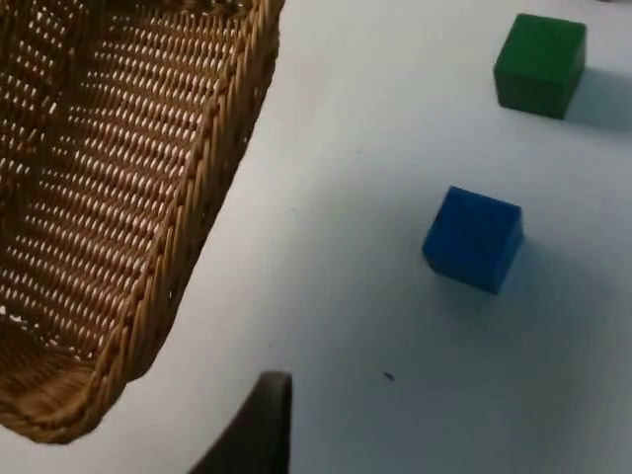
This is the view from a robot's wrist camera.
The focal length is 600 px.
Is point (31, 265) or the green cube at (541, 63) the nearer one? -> Point (31, 265).
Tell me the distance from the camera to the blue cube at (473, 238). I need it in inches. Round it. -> 16 inches.
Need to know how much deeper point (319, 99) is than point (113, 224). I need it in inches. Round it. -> 8 inches.
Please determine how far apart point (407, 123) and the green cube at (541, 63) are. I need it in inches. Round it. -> 5 inches.
